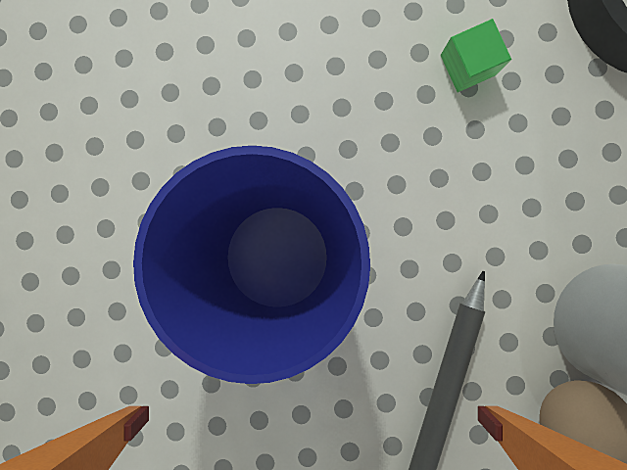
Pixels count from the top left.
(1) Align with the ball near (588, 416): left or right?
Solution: right
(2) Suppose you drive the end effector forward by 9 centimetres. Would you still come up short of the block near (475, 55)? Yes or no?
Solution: no
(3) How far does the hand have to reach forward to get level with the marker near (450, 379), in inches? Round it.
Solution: roughly 3 inches
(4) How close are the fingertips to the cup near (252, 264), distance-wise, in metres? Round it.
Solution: roughly 0.10 metres
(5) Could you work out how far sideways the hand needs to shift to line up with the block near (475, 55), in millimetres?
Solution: right 77 millimetres
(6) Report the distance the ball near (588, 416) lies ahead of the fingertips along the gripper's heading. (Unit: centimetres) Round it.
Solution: roughly 5 centimetres
